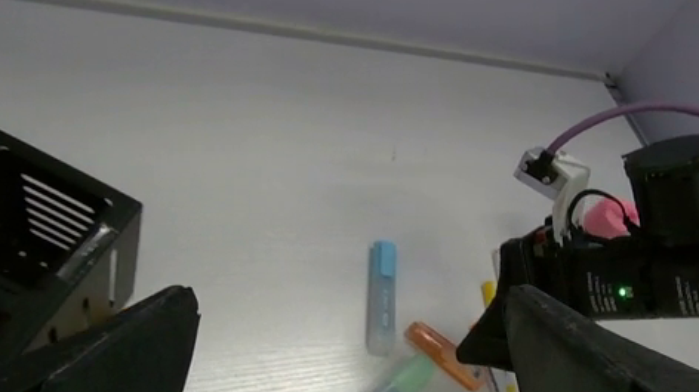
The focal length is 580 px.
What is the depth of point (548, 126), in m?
0.822
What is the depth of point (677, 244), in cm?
36.9
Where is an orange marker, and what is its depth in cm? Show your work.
Pixel: (437, 346)
Opposite edges: (410, 324), (481, 385)
Apparent span = sqrt((481 - 410)^2 + (385 - 324)^2) = 94 px
Actual span: about 8.4 cm
Depth = focal length * actual span / apparent span = 580 * 8.4 / 94 = 51.8 cm
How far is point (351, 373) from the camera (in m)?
0.499
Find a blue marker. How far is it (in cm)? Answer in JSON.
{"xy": [382, 287], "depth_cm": 54.6}
